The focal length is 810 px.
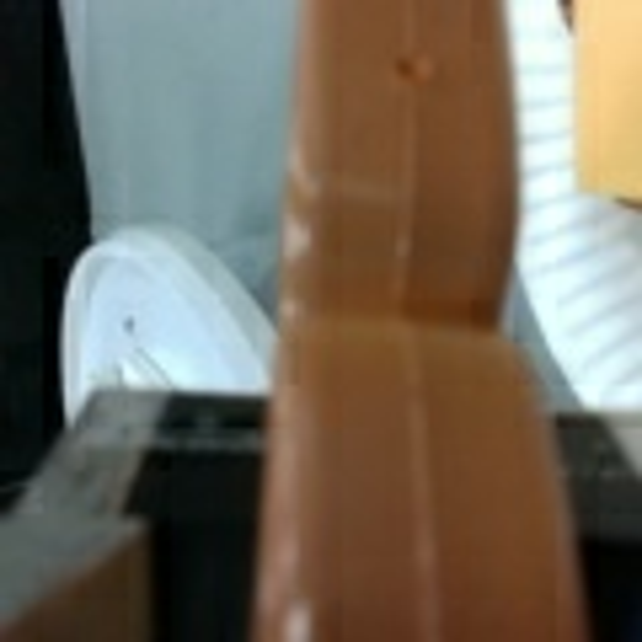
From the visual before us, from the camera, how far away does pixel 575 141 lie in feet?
0.647

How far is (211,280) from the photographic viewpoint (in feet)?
0.783

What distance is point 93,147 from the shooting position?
23.16 inches

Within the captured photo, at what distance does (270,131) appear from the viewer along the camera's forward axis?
0.365 m

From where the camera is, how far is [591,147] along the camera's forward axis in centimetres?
19.4

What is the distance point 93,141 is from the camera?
58.6 cm

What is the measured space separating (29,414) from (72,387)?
39.1cm

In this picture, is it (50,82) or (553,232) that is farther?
(50,82)

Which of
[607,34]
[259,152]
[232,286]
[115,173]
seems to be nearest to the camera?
[607,34]

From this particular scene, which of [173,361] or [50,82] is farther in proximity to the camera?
[50,82]

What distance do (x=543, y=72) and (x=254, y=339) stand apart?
0.103 meters

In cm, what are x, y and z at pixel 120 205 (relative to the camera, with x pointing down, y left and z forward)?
(-9.7, 15.7, 56.2)

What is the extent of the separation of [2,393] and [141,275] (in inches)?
19.53

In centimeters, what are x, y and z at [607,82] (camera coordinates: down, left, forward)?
(-6.0, -5.9, 18.7)

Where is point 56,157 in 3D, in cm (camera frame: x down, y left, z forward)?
(-14.9, 23.0, 64.7)

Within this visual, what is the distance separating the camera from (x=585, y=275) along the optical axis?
215 mm

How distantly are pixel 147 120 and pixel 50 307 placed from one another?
27.7cm

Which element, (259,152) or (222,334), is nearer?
(222,334)

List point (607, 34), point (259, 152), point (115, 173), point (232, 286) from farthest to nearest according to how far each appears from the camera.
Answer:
1. point (115, 173)
2. point (259, 152)
3. point (232, 286)
4. point (607, 34)

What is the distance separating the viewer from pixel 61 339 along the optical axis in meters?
0.726

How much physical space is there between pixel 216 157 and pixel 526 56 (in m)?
0.236

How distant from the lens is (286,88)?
1.131 feet

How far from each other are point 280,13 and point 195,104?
0.103m
